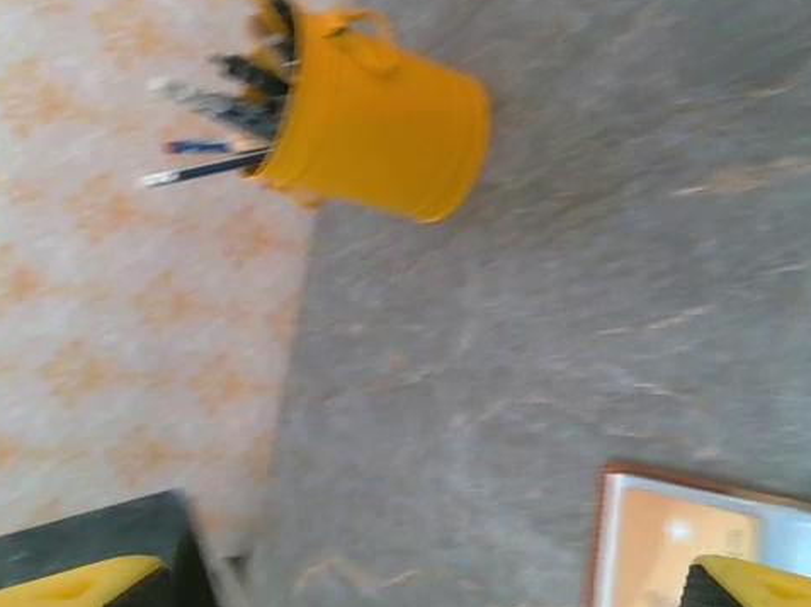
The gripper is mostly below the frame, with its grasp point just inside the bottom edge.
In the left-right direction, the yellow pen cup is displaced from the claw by 1.0 inches to the left.
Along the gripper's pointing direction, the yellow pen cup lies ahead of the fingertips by 11.2 inches.
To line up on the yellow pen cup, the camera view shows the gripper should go up.
